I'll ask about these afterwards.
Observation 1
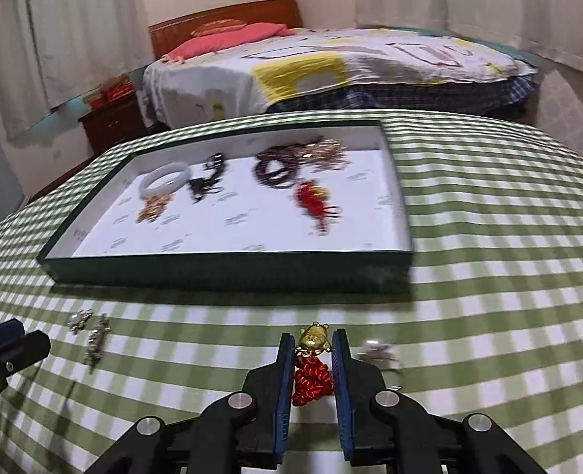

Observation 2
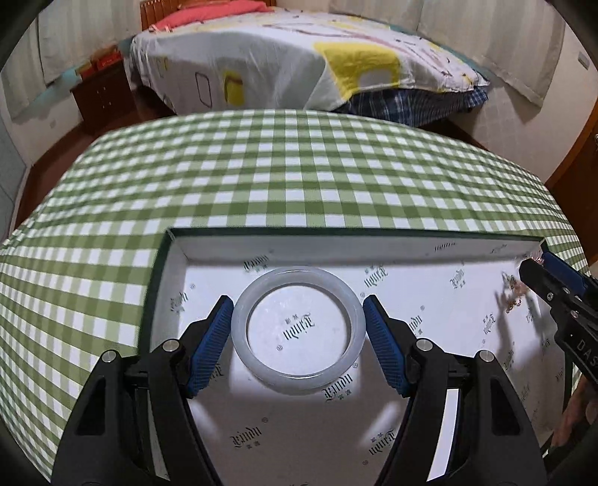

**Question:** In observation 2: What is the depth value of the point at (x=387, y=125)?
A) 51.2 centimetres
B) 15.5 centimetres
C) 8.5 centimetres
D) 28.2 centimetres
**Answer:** D)

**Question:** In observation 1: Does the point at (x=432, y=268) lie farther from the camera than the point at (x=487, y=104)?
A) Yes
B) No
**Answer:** B)

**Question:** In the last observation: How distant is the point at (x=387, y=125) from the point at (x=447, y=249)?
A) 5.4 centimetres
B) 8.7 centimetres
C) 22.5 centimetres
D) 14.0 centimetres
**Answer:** C)

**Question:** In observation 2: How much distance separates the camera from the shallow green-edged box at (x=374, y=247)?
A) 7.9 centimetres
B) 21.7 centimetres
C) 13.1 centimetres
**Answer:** C)

